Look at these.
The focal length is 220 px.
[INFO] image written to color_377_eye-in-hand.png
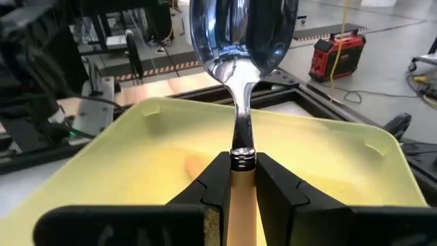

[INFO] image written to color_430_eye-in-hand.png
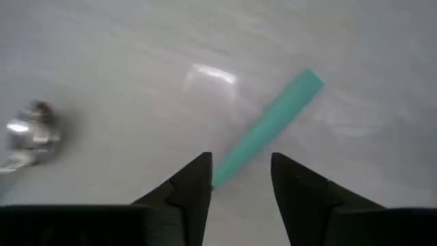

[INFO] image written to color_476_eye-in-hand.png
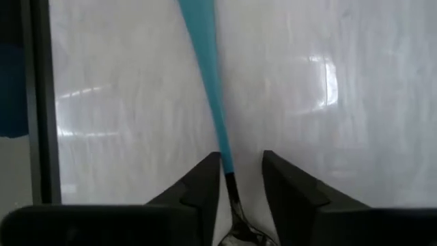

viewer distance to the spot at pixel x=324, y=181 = 9.2 centimetres
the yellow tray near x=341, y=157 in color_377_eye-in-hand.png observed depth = 20.9 centimetres
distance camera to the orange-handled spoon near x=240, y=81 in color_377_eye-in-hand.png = 10.8 centimetres
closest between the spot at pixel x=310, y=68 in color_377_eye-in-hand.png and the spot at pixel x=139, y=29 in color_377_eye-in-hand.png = The spot at pixel x=310, y=68 in color_377_eye-in-hand.png
